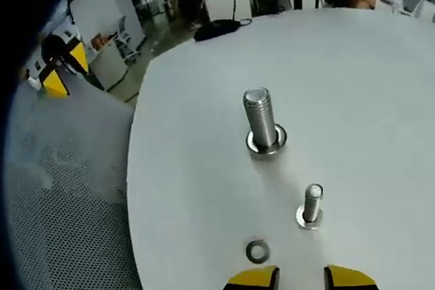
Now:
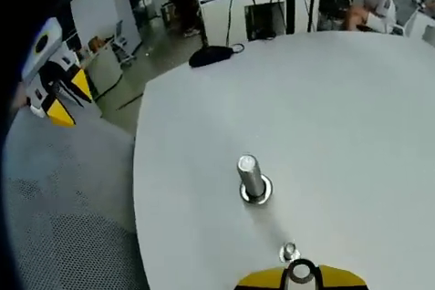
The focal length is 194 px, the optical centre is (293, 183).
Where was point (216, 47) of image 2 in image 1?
[222, 21]
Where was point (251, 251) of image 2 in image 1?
[258, 213]
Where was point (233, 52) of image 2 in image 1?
[239, 25]
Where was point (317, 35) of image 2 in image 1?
[324, 11]
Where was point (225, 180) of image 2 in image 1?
[230, 135]
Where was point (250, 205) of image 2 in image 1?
[258, 159]
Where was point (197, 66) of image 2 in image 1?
[201, 39]
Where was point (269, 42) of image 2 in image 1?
[276, 16]
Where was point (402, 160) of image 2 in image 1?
[425, 119]
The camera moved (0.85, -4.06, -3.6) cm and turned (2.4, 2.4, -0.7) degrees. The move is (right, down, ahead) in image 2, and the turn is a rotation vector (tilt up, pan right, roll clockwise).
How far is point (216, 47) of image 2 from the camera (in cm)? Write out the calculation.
Same point in image 1: (222, 21)
Lens distortion: too large to triangulate
Depth ~ 36.0 cm
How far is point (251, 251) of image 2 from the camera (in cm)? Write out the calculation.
Same point in image 1: (258, 213)
Lens distortion: too large to triangulate
Depth ~ 19.5 cm
